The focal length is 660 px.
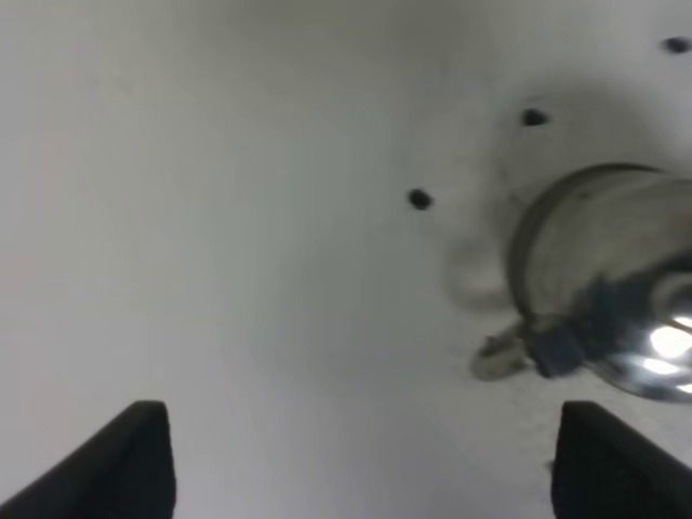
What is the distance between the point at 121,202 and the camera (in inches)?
14.70

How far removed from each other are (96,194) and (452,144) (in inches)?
7.92

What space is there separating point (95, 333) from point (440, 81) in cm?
23.9

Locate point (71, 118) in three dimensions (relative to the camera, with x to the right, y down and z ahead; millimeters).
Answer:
(-155, -78, 378)

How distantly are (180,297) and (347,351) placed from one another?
0.100 meters

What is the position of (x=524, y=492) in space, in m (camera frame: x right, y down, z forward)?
(0.090, 0.118, 0.330)

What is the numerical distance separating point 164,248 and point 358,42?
15.4 cm

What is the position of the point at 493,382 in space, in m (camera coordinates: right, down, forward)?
(0.074, 0.063, 0.328)

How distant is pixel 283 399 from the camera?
357 millimetres

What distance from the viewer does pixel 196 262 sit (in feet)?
1.208

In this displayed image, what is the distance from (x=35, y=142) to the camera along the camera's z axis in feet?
1.262

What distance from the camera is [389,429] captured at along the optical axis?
34.2 cm

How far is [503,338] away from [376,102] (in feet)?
0.448

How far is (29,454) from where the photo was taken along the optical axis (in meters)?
0.402

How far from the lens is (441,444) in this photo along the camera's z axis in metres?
0.336

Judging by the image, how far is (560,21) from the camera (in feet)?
1.044

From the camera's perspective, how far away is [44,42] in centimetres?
37.8

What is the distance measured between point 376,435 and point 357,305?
0.225 feet
